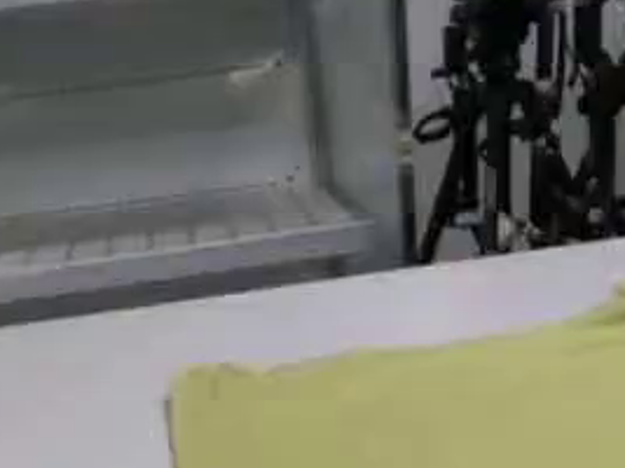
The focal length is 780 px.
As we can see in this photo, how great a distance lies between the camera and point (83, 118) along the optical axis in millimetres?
1339

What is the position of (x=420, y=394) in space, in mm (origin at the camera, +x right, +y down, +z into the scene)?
(55, 84, 406)

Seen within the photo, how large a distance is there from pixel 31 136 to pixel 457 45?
73.4cm

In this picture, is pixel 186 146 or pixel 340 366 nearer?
pixel 340 366

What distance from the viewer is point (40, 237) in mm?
1185

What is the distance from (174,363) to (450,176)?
3.130ft

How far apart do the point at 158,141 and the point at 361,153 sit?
43.0cm

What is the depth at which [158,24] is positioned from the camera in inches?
52.80

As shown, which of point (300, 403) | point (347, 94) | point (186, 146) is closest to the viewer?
point (300, 403)

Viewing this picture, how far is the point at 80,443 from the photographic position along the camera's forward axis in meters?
0.385

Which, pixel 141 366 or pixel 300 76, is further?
pixel 300 76

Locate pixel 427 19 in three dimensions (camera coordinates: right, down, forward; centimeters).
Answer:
(22.3, -42.4, 163.7)

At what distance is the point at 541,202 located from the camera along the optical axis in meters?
1.143

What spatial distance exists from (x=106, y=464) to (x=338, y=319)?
212 millimetres

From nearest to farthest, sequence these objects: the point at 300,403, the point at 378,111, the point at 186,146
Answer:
the point at 300,403 < the point at 378,111 < the point at 186,146

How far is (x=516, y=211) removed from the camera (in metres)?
1.207

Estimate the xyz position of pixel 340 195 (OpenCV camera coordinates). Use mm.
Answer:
(40, -58, 1236)

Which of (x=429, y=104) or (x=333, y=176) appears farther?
(x=429, y=104)

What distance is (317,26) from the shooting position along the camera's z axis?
4.275 feet

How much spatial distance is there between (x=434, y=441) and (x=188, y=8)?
1129 mm

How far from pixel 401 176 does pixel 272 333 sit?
0.492m

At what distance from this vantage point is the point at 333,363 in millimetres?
449

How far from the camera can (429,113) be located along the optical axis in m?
1.527
